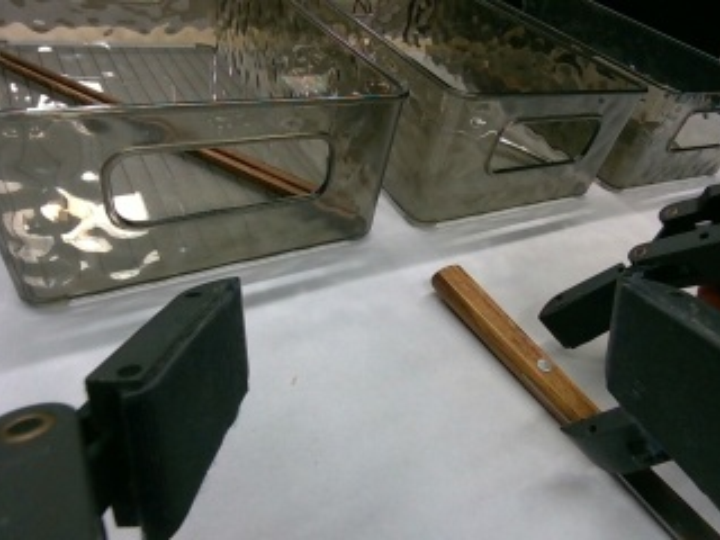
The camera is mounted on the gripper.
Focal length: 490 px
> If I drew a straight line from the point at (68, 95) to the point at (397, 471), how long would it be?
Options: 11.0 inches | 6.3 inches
11.0 inches
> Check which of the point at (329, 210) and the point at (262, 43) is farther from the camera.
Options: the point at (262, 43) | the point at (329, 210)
the point at (262, 43)
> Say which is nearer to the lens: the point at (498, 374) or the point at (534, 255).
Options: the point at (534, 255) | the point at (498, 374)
the point at (498, 374)
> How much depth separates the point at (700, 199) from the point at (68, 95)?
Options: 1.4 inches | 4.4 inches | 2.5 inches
4.4 inches
